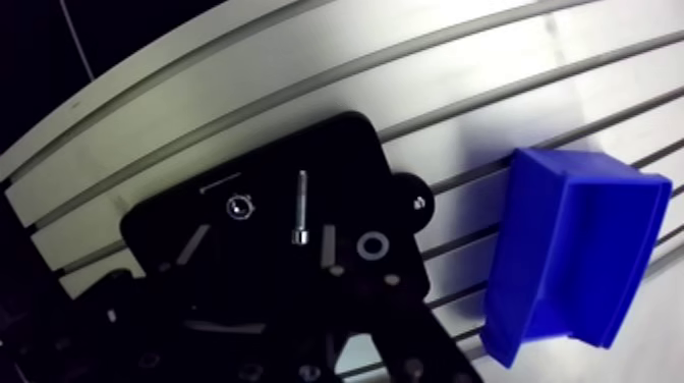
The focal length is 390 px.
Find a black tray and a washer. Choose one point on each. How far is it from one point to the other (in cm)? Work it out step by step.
Black tray: at (347, 153), depth ≈ 24.8 cm
Washer: at (373, 244), depth ≈ 27.7 cm
Difference in the image plane ≈ 6.4 cm
Depth difference = 27.7 - 24.8 = 2.9 cm
Total distance = sqrt(difference in the image plane^2 + depth difference^2) = sqrt(6.4^2 + 2.9^2) = 7.0 cm
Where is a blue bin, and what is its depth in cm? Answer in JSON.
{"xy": [570, 255], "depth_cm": 29.6}
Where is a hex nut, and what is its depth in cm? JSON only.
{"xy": [237, 206], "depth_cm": 26.1}
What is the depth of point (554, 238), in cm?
20.3
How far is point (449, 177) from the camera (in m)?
0.275
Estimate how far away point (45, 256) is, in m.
0.290
